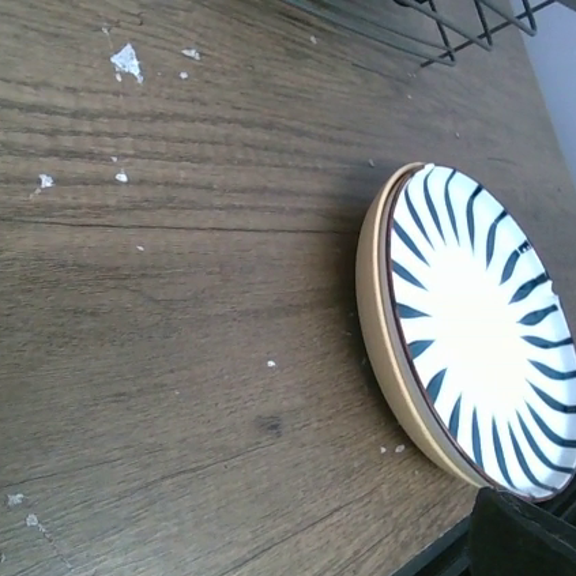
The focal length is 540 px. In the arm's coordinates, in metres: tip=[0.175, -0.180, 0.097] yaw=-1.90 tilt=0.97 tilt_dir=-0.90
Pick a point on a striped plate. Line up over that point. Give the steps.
Striped plate: pixel (474, 332)
Where the gripper would land: (43, 523)
Error right in the picture: about 0.242 m
Error up in the picture: about 0.105 m
Picture right, in the arm's axes = (cos(yaw), sin(yaw)) = (cos(-1.90), sin(-1.90)) = (-0.323, -0.946)
Picture up, in the arm's axes = (-sin(yaw), cos(yaw)) = (0.946, -0.323)
Move = error right * picture right + error up * picture up = 0.242 * (-0.323, -0.946) + 0.105 * (0.946, -0.323) = (0.021, -0.263) m
Goal = tip + move = (0.175, -0.180) + (0.021, -0.263) = (0.196, -0.443) m
Length of the move = sqrt(0.021^2 + (-0.263)^2) = 0.264 m
Lined up before moving (within 0.02 m)? 0.264 >= 0.02, so no
